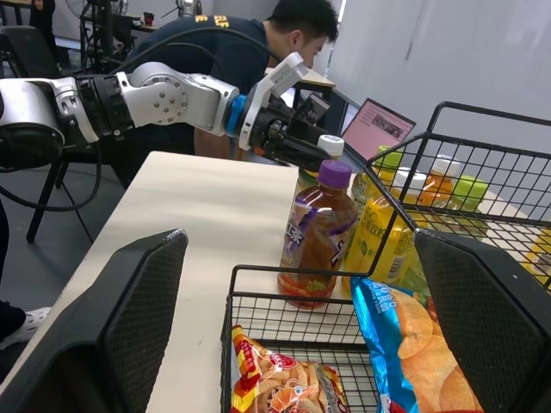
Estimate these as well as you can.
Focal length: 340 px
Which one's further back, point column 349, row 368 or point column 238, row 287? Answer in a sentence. Point column 238, row 287 is deeper.
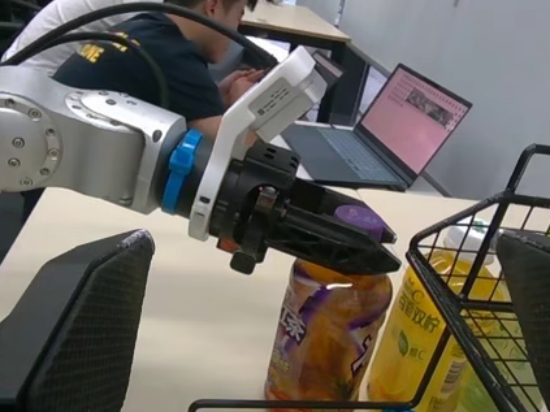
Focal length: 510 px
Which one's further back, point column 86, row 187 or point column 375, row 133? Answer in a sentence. Point column 375, row 133 is deeper.
